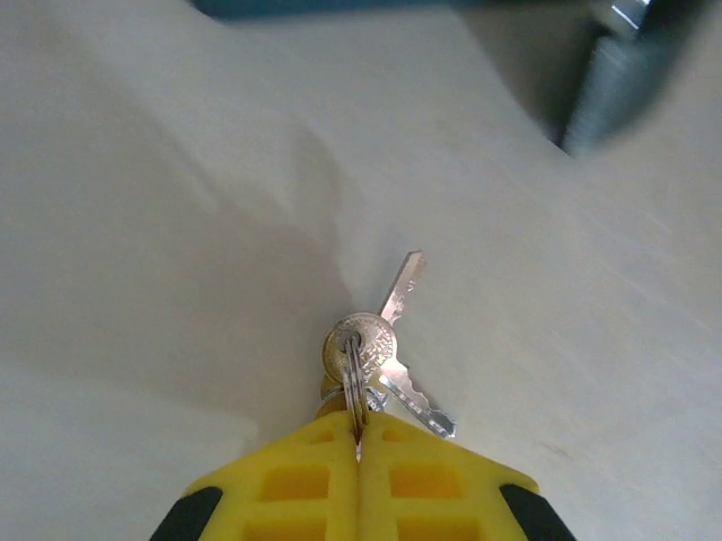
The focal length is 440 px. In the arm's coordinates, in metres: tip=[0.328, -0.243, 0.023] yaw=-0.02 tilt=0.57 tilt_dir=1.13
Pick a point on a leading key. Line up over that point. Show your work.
Leading key: pixel (405, 287)
Going straight down, the gripper lands at: (352, 432)
Gap right in the picture ≈ 0.012 m
Gap up in the picture ≈ 0.031 m
Picture right, in the arm's axes = (cos(yaw), sin(yaw)) = (cos(-0.02), sin(-0.02)) = (1.000, -0.020)
Picture up, in the arm's axes = (-sin(yaw), cos(yaw)) = (0.020, 1.000)
Move = gap right · picture right + gap up · picture up = 0.012 · (1.000, -0.020) + 0.031 · (0.020, 1.000) = (0.013, 0.031) m
Target = tip + move = (0.328, -0.243) + (0.013, 0.031) = (0.341, -0.212) m
Length of the move = √(0.013² + 0.031²) = 0.034 m
Lined up before moving (within 0.02 m)? 0.034 ≥ 0.02, so no
